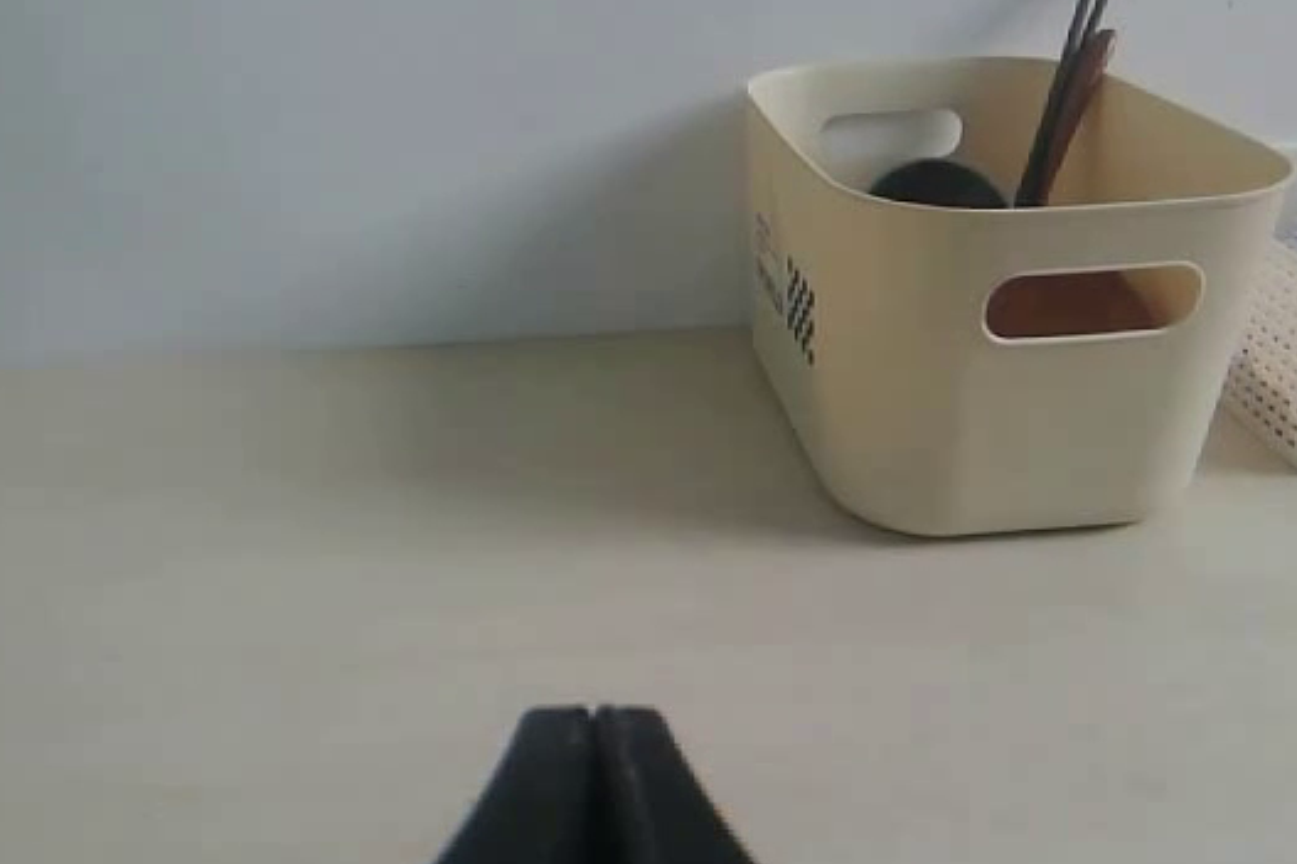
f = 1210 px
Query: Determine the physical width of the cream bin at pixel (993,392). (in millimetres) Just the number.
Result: 234
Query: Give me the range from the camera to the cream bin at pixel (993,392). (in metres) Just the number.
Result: 0.455
